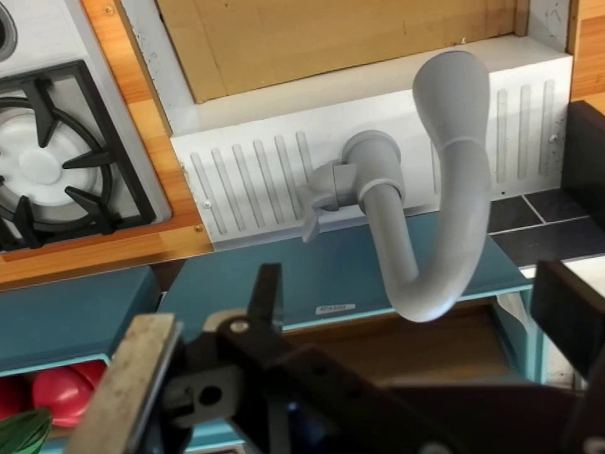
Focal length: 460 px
Query: How far is the point at 234,28 from where the picture was taken? No need to be exact.
Result: 43 cm
Query: Quick one: the point at 222,304 or the point at 256,193, which is farther out from the camera?
Result: the point at 256,193
Query: How far away does the point at 69,398 sit from the point where this was shot? No need to be exact.
Result: 34 cm
Query: How much distance separates the camera from the point at 593,87? No need to be exact.
Result: 36 cm
